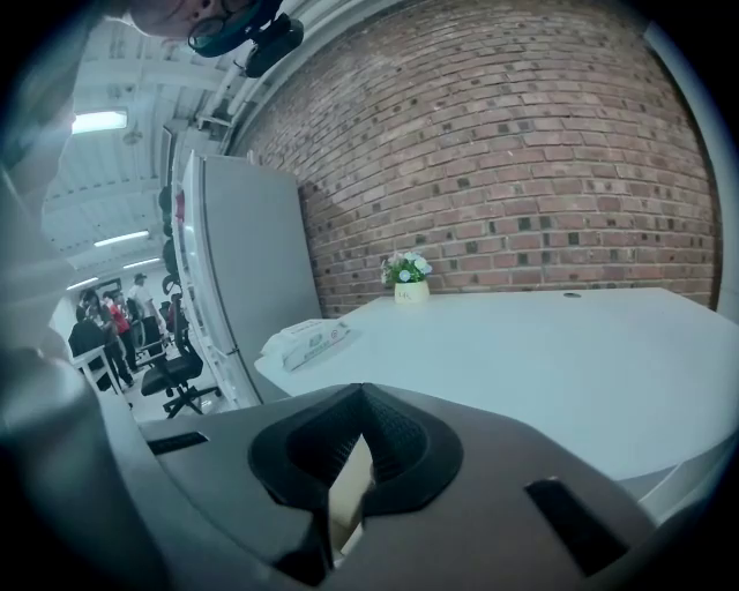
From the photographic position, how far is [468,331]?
339 millimetres

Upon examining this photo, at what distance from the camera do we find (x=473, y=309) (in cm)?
44.4

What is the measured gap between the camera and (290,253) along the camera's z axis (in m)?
0.81

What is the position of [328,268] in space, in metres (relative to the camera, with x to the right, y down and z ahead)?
(-0.220, -0.149, 0.940)

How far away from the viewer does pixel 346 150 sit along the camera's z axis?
68.5 cm

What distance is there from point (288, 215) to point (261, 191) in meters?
0.17

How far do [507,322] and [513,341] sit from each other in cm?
8.6

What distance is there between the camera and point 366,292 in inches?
33.46

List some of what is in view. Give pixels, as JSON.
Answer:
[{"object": "brick wall", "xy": [520, 151]}]

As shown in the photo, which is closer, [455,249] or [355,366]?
[355,366]

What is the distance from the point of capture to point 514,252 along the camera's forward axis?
47.9cm

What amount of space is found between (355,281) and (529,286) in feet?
2.42

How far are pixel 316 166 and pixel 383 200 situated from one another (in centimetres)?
46.8

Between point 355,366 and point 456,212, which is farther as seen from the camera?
point 456,212

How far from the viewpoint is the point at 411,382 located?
0.23 meters

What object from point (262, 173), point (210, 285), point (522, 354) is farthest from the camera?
point (262, 173)

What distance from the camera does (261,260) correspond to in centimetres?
68.5

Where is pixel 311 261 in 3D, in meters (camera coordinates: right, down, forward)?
(-0.340, -0.203, 1.000)
